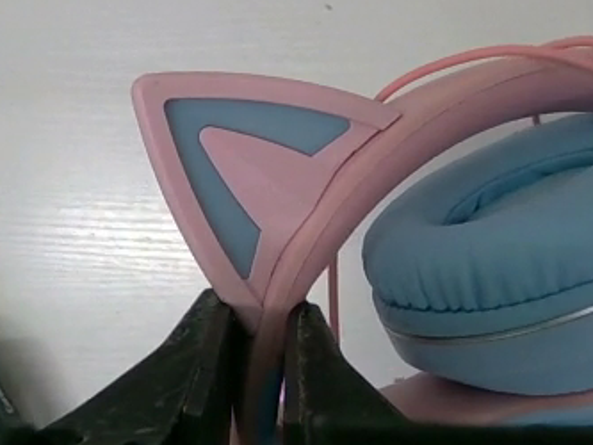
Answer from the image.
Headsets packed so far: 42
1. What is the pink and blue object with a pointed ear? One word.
Headphones
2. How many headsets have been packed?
So far, 42 headsets have been packed.
3. distance from camera to the spot at (209, 257)?
Looks like 129 mm.
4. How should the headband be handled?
Grip gently, avoid bending it.
5. Which one is closer up, the spot at (568, 22) or the cat ear headphones near (558, 264)?
The cat ear headphones near (558, 264), I think.
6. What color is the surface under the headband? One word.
White
